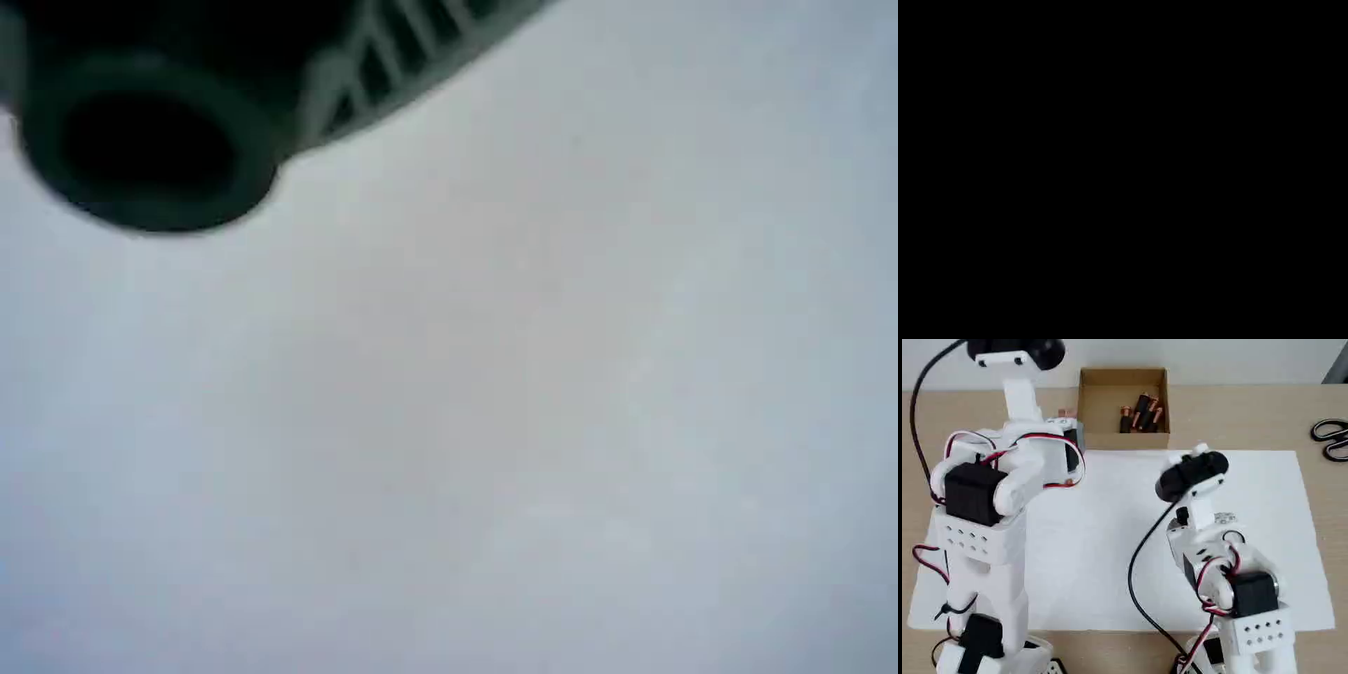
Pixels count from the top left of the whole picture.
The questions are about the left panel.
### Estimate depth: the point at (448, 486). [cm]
26 centimetres.

